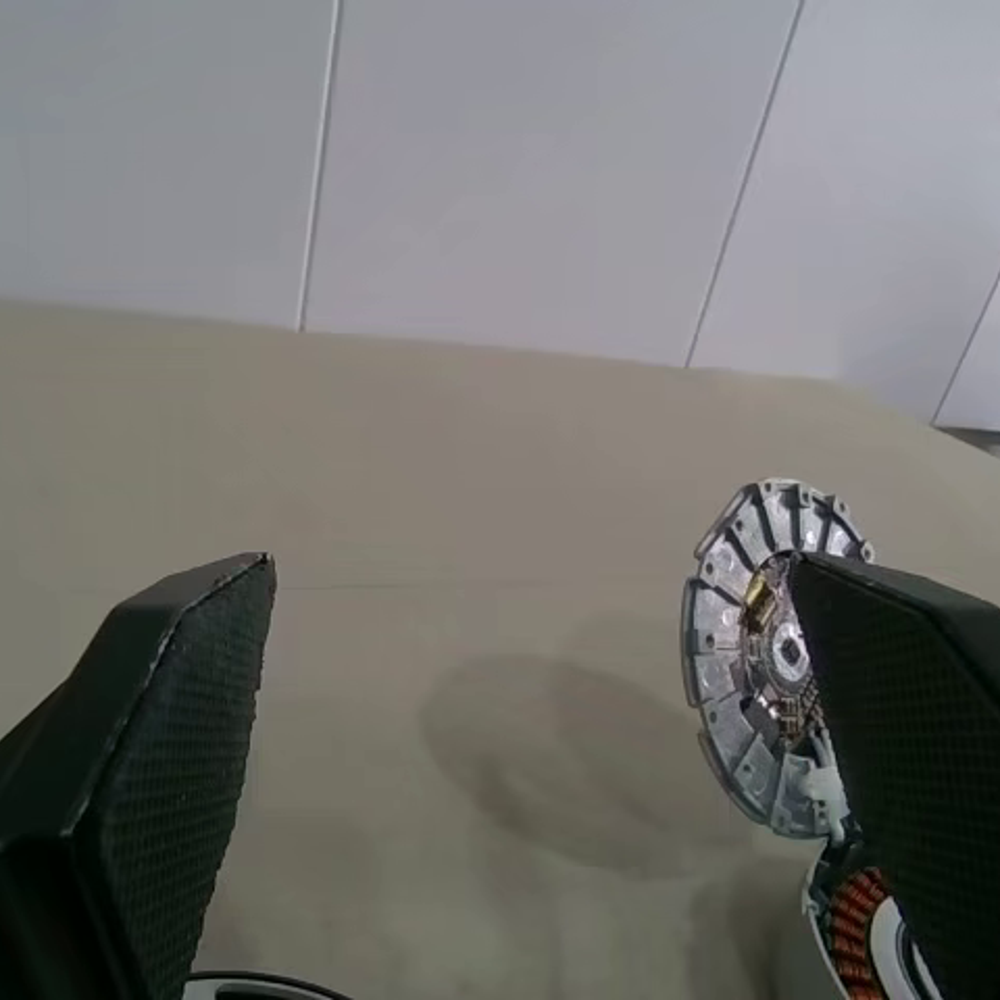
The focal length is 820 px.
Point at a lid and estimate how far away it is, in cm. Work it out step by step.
Location: (767, 748)
Edge pixels: (754, 819), (787, 479)
Size in the image = √((787 - 754)² + (819 - 479)²) = 342 px
True size ≈ 8.8 cm
Distance from the camera = focal length × true size / size in the image = 820 × 8.8 / 342 = 21.1 cm
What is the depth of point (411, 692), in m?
0.273
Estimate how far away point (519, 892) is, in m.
0.208
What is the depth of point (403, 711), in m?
0.263
